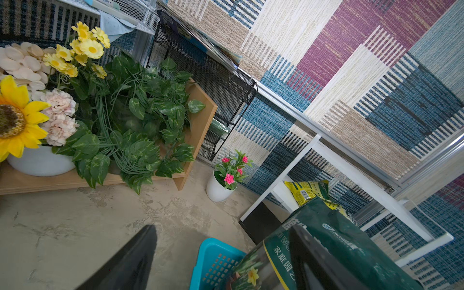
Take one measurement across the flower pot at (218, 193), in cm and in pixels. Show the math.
True size ≈ 8.2 cm
Opposite edges: (208, 182), (226, 198)
Size in pixels = √((226 - 208)² + (198 - 182)²) = 24 px
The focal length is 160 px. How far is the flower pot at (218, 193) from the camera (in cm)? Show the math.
Distance = focal length × true size / size in pixels = 160 × 8.2 / 24 = 54.7 cm
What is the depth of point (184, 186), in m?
0.562
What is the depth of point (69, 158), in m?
0.289
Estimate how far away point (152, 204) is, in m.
0.448
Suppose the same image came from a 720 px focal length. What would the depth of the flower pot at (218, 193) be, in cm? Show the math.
Distance = focal length × true size / size in pixels = 720 × 8.2 / 24 = 246.0 cm
